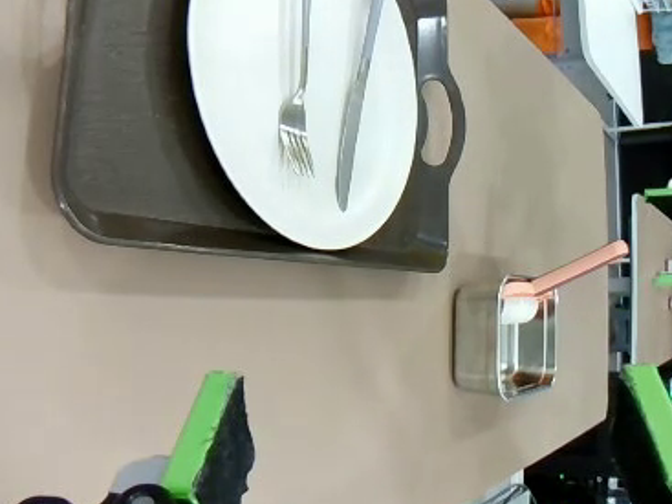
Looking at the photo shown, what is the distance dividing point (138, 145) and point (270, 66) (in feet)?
0.380

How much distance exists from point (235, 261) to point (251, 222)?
0.027 m

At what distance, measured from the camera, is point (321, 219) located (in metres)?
0.467

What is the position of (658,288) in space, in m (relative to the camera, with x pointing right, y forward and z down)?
(1.157, 2.207, 0.148)

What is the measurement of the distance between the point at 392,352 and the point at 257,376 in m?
0.168

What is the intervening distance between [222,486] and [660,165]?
5058mm

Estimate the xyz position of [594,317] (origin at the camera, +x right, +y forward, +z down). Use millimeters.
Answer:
(447, 1096, 120)

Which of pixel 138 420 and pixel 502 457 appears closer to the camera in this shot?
pixel 138 420

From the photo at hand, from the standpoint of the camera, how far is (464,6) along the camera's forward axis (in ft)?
2.334

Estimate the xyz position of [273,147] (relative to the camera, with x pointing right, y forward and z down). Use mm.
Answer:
(-41, 431, -68)

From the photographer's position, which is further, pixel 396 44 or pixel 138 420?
pixel 396 44

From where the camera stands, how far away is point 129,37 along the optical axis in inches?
13.76

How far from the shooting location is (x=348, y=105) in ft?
1.642

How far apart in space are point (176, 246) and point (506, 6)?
2.393 metres

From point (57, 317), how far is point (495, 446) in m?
0.568

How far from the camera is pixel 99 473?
1.089ft

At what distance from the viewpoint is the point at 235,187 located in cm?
38.2

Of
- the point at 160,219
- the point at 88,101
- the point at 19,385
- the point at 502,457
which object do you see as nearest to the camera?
the point at 19,385

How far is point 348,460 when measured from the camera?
512mm

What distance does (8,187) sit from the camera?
0.972 ft

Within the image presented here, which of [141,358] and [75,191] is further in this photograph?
[141,358]

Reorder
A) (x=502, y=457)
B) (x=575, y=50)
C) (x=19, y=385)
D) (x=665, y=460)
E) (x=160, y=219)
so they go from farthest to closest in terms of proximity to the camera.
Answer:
(x=575, y=50) > (x=502, y=457) > (x=160, y=219) > (x=19, y=385) > (x=665, y=460)

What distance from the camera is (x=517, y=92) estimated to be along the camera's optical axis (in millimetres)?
835
